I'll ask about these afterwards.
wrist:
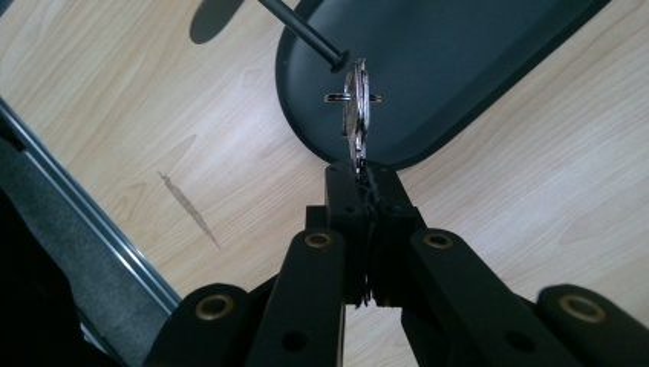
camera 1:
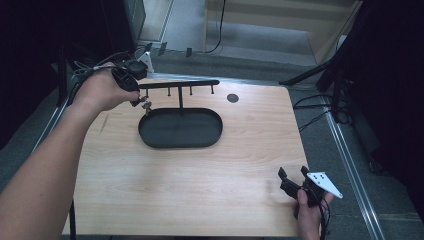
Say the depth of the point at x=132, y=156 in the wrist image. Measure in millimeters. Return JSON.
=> {"estimate_mm": 309}
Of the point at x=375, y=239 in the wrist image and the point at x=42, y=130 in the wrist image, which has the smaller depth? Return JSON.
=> {"estimate": "point at x=375, y=239 in the wrist image"}
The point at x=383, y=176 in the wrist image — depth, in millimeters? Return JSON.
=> {"estimate_mm": 107}
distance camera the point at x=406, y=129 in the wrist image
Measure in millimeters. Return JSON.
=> {"estimate_mm": 277}
